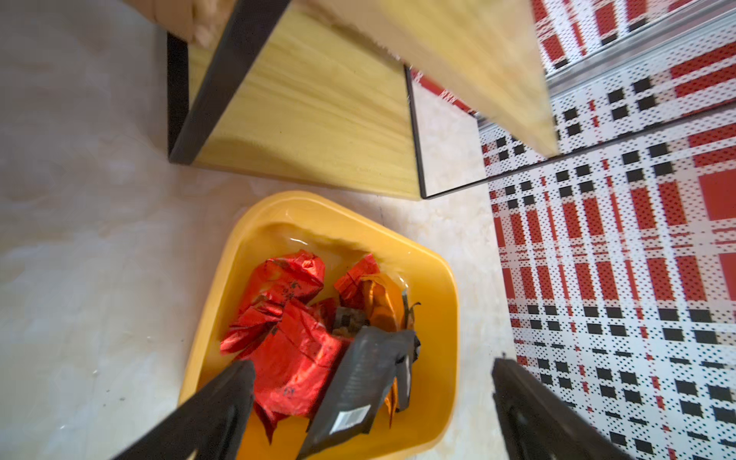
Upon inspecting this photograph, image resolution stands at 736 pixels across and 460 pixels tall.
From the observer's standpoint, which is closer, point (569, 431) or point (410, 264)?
point (569, 431)

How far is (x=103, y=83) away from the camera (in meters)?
0.162

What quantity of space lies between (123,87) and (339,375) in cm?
22.5

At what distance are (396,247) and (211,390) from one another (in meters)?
0.190

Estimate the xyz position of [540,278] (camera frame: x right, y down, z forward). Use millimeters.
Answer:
(368, 103, 560)

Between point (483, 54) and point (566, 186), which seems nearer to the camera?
point (483, 54)

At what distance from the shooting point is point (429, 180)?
41.3 cm

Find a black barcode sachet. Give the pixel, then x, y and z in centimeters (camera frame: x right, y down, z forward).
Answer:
(358, 382), at (-0.8, 9.9, 17.7)

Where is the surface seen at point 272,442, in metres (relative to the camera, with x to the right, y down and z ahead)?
(-0.064, 0.130, 0.167)

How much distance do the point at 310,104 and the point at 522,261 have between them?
55.1 centimetres

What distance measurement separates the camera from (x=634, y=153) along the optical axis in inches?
17.82

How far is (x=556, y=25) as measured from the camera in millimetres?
409

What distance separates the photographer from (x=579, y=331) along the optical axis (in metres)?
0.512

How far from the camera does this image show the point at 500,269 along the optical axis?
53.9 centimetres

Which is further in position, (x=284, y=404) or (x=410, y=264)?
(x=410, y=264)

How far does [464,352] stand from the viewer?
0.407 metres

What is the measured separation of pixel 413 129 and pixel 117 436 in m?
0.396

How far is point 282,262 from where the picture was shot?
18.1 centimetres
